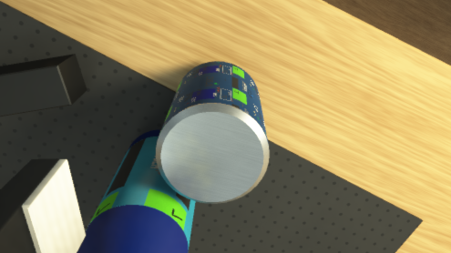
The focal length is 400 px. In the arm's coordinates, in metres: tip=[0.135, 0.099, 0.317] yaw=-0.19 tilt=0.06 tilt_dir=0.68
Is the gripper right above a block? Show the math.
Block: pixel (40, 85)
Going straight down, the gripper lands at: (249, 13)
Gap right in the image: about -0.164 m
Gap up in the image: about -0.045 m
Image right, in the arm's axes = (cos(yaw), sin(yaw)) = (cos(-0.19), sin(-0.19)) = (0.982, -0.189)
Image up, in the arm's axes = (-sin(yaw), cos(yaw)) = (0.189, 0.982)
Move = gap right * image right + gap up * image up = -0.164 * (0.982, -0.189) + (-0.045) * (0.189, 0.982) = (-0.170, -0.013) m
New position = tip + move = (0.135, 0.099) + (-0.170, -0.013) = (-0.035, 0.086) m
Length of the move = sqrt((-0.170)^2 + (-0.013)^2) = 0.170 m
Lined up (within 0.02 m)? 0.170 >= 0.02, so no
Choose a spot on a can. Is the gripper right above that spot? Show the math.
Can: pixel (214, 136)
Going straight down, the gripper lands at: (249, 13)
Gap right in the image: about -0.028 m
Gap up in the image: about -0.059 m
Image right, in the arm's axes = (cos(yaw), sin(yaw)) = (cos(-0.19), sin(-0.19)) = (0.982, -0.189)
Image up, in the arm's axes = (-sin(yaw), cos(yaw)) = (0.189, 0.982)
Move = gap right * image right + gap up * image up = -0.028 * (0.982, -0.189) + (-0.059) * (0.189, 0.982) = (-0.039, -0.053) m
New position = tip + move = (0.135, 0.099) + (-0.039, -0.053) = (0.096, 0.046) m
Length of the move = sqrt((-0.039)^2 + (-0.053)^2) = 0.066 m
Lined up (within 0.02 m)? 0.066 >= 0.02, so no
